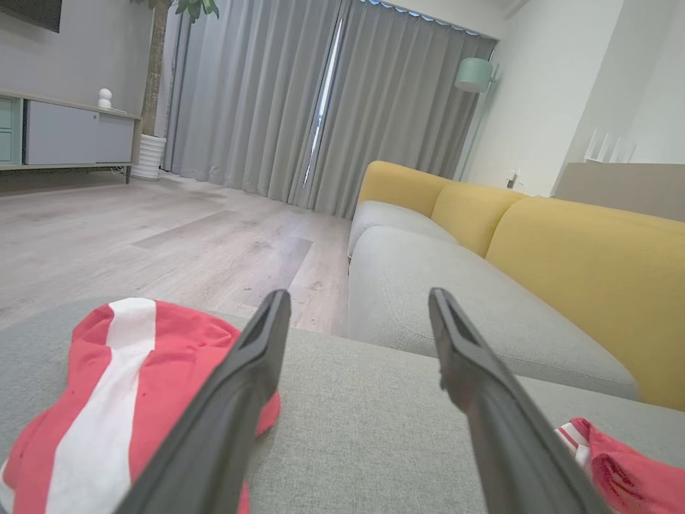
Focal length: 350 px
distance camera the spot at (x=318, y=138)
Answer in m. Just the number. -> 3.57
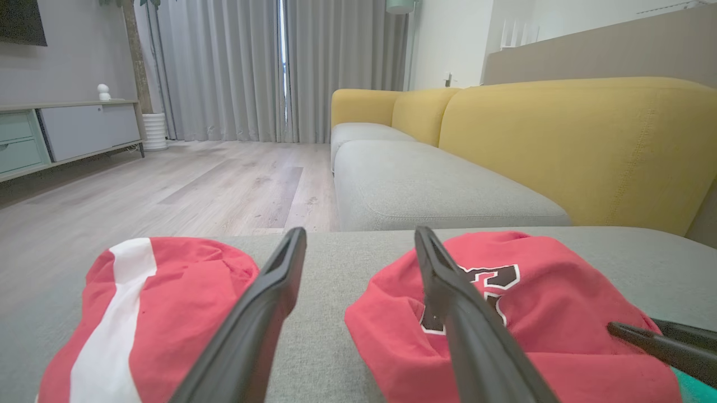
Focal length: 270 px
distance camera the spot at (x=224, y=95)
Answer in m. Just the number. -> 3.27
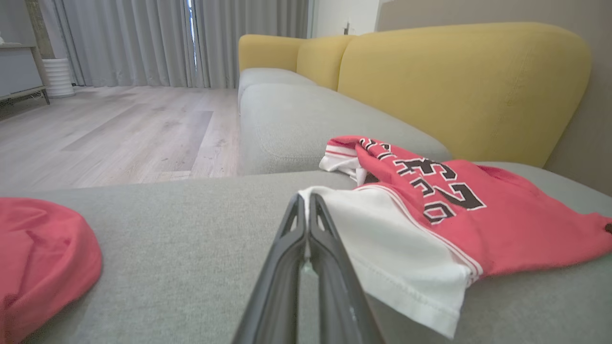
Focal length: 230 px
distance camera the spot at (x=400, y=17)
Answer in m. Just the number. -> 1.36
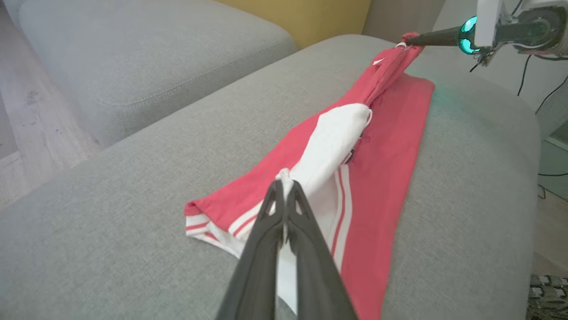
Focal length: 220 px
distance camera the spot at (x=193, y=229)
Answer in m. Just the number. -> 0.19
